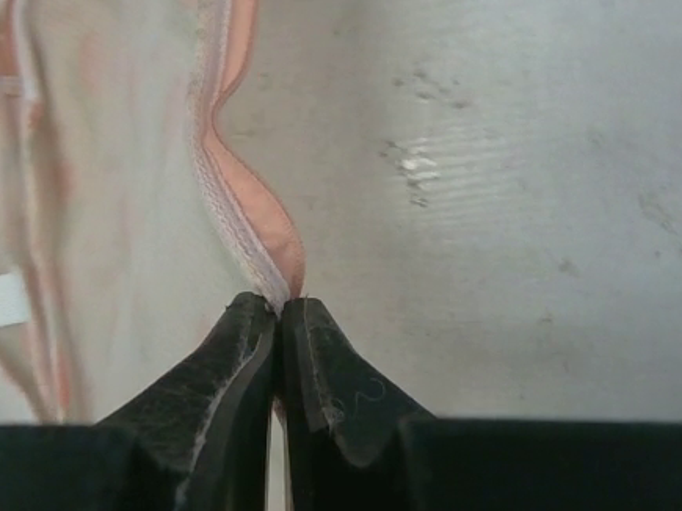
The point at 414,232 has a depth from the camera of 25.9 centimeters.
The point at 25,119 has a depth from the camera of 28.6 centimeters.
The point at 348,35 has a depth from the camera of 26.4 centimeters.
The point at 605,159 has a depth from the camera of 24.2 centimeters.
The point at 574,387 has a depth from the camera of 24.6 centimeters.
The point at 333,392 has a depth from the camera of 8.9 centimeters.
